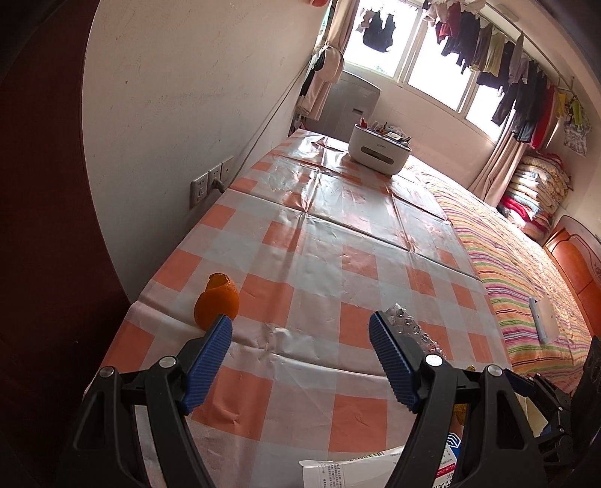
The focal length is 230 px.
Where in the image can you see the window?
[432,64]

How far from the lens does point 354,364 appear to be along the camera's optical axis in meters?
0.205

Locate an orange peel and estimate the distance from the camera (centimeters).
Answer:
(217, 300), 18.3 centimeters

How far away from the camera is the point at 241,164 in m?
0.869

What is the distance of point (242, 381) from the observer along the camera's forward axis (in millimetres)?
166

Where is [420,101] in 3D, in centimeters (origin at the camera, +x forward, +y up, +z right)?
(186.3, 169.2, 131.4)

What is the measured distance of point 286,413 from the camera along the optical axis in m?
0.155

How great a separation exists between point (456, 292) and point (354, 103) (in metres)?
1.885

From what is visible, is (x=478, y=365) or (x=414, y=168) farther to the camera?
(x=414, y=168)

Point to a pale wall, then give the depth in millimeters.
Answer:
(188, 94), 364 millimeters

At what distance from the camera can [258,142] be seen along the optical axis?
0.949m

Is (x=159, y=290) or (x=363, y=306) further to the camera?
(x=363, y=306)

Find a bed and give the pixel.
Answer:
(526, 281)

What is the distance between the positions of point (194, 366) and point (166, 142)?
19.02 inches

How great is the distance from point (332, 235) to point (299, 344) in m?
0.194

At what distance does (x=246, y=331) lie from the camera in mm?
202

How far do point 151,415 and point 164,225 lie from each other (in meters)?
0.562

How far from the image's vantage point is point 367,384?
0.626 ft

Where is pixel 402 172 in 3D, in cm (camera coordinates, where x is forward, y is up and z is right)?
(83.0, 33.7, 41.6)

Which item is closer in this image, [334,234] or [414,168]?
[334,234]

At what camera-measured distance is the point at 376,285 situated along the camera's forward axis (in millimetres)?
300
